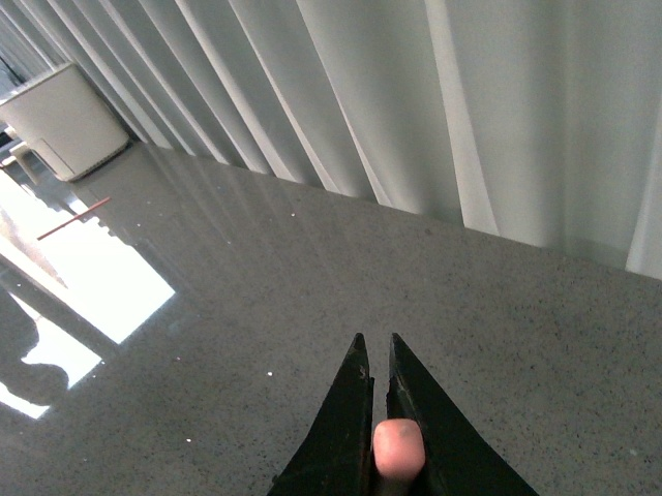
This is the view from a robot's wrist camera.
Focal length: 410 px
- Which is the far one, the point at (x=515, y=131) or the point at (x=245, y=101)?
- The point at (x=245, y=101)
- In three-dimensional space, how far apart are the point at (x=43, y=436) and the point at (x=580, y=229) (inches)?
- 29.8 in
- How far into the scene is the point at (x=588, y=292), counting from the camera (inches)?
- 16.6 in
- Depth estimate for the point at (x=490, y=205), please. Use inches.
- 19.3 in
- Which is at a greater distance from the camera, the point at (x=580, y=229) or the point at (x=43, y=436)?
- The point at (x=43, y=436)
